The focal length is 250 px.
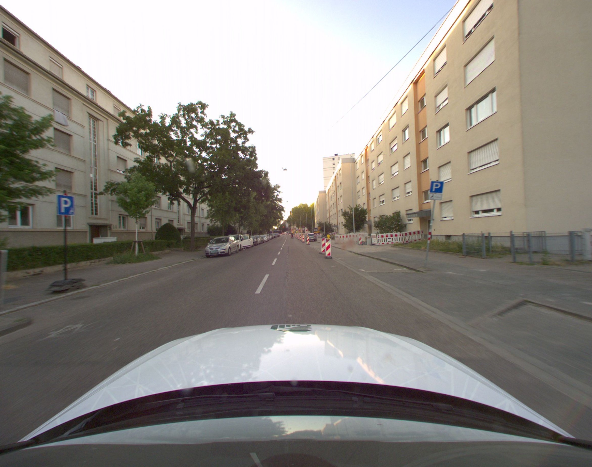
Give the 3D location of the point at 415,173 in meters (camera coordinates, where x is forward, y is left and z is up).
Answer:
(23.50, -11.17, 5.60)

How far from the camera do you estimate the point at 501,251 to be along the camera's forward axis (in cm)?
1230

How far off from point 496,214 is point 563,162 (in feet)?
11.1

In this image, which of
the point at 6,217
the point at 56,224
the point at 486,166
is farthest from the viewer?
the point at 56,224

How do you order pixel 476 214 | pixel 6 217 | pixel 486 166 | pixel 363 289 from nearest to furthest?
1. pixel 363 289
2. pixel 6 217
3. pixel 486 166
4. pixel 476 214

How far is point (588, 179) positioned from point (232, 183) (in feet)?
66.2

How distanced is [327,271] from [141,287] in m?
6.48

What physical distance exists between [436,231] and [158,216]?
32.6 metres

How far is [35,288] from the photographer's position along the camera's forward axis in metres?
7.58

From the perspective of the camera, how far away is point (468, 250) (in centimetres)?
1235

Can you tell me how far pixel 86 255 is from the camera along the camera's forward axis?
12.4 meters

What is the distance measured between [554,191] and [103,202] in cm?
3279

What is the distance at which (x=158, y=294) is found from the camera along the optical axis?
6266 mm

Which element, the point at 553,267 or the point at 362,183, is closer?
the point at 553,267

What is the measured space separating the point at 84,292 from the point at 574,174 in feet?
67.1

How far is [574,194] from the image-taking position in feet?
39.7

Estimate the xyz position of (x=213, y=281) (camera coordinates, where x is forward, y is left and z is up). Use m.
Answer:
(8.12, 2.76, -1.57)

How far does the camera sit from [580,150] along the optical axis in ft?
39.6

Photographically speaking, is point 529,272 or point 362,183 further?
point 362,183

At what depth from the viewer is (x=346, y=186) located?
49650 millimetres

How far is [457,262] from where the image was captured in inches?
409

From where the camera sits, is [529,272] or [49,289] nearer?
[49,289]

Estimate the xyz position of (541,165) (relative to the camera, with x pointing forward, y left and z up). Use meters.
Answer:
(12.15, -11.67, 3.22)
